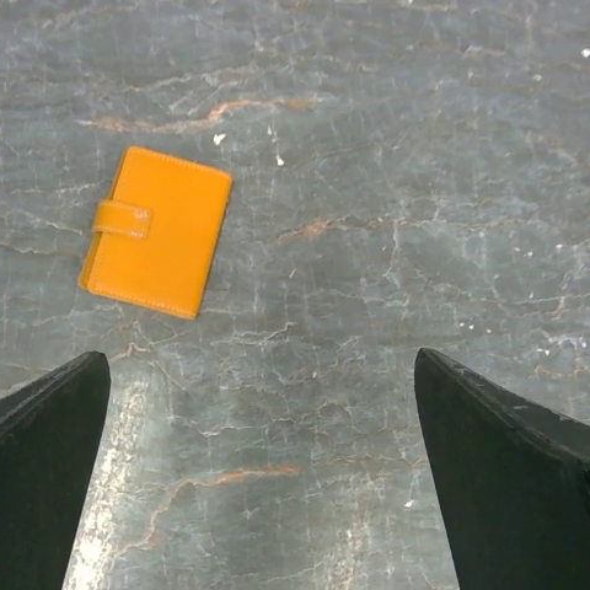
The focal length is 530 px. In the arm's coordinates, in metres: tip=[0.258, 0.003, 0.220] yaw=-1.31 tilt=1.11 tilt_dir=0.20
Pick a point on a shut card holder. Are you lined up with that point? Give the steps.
Shut card holder: at (159, 232)
Going straight down, the gripper lands at: (227, 395)
Gap right in the picture ≈ -0.047 m
Gap up in the picture ≈ 0.105 m
Picture right, in the arm's axes = (cos(yaw), sin(yaw)) = (cos(-1.31), sin(-1.31)) = (0.258, -0.966)
Picture up, in the arm's axes = (-sin(yaw), cos(yaw)) = (0.966, 0.258)
Move = gap right · picture right + gap up · picture up = -0.047 · (0.258, -0.966) + 0.105 · (0.966, 0.258) = (0.089, 0.072) m
Target = tip + move = (0.258, 0.003) + (0.089, 0.072) = (0.347, 0.075) m
Length of the move = √(0.089² + 0.072²) = 0.114 m
Lined up (within 0.02 m)? 0.114 ≥ 0.02, so no
